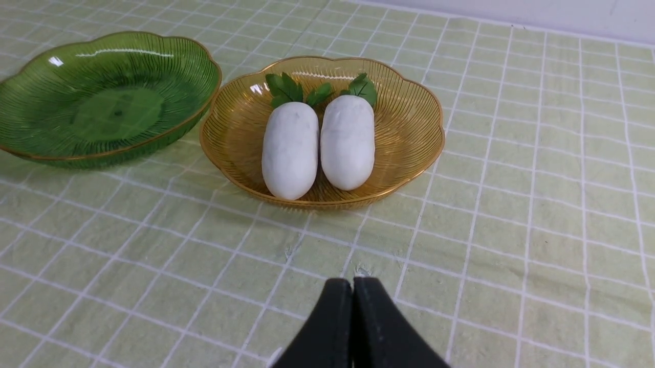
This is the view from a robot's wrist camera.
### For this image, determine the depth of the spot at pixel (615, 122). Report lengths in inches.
Maybe 21.3 in.

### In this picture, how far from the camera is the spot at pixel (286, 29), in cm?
Close to 70.7 cm.

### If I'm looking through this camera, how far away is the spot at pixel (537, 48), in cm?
The depth is 66.4 cm.

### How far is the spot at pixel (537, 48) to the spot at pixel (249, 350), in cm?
~57.2 cm

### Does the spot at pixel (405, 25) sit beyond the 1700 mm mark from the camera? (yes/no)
No

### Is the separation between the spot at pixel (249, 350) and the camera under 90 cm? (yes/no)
Yes

